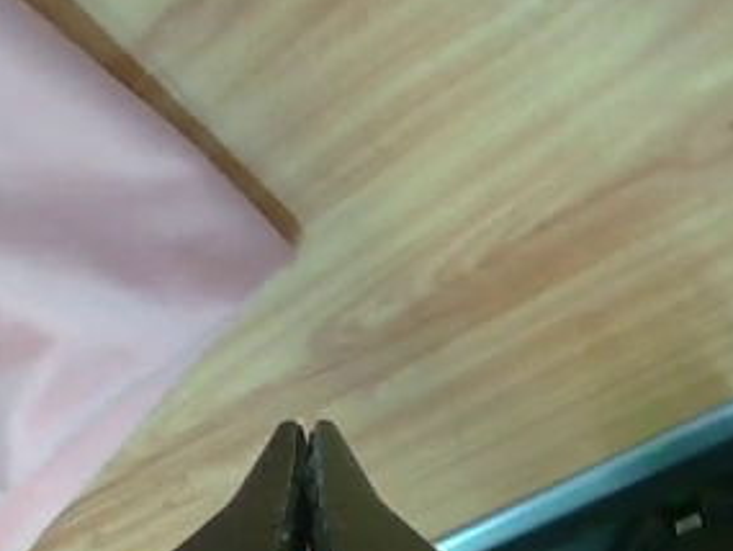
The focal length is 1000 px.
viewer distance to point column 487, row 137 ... 24.0 centimeters
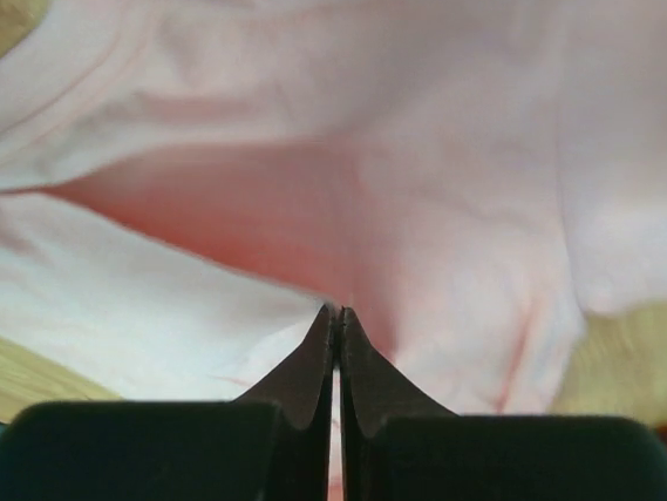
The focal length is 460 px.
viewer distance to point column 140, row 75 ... 16.5 centimeters
